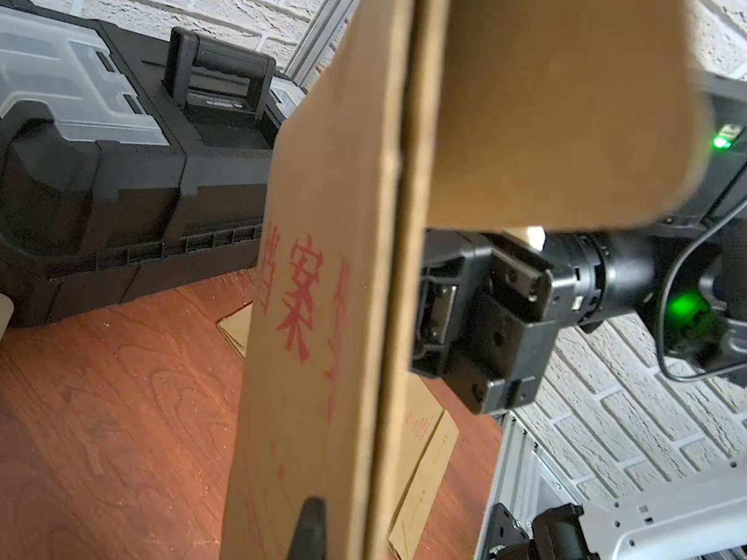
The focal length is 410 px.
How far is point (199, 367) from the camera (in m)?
0.440
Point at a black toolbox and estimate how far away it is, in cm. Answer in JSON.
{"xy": [101, 133], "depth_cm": 29.5}
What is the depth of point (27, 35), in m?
0.304
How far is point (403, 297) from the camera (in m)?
0.066
